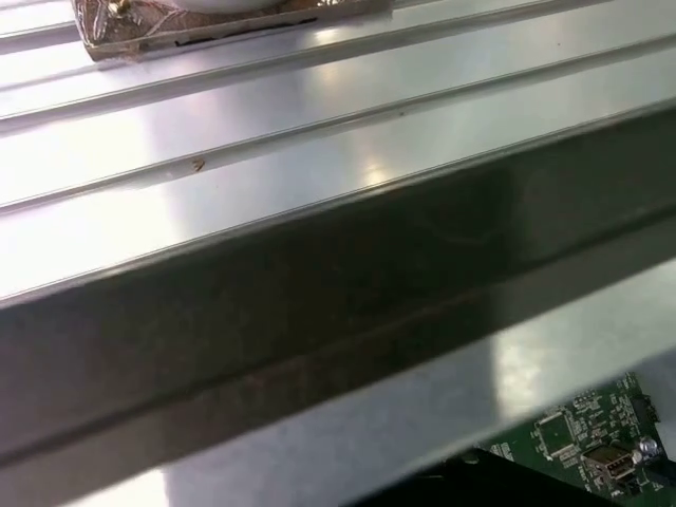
- Tell me the distance from the camera to the spot at (107, 261). (Unit: inches) Reply in plain English.
- The photo places the spot at (107, 261) at a depth of 7.6 inches.
- How far does the camera sit from the spot at (204, 189)? (Unit: inches) Reply in plain English.
- Relative to the camera, the spot at (204, 189) sits at a depth of 8.1 inches.
- Estimate the distance between the camera and the spot at (618, 391). (Unit: inches) Reply in plain English.
- The spot at (618, 391) has a depth from the camera of 7.8 inches.
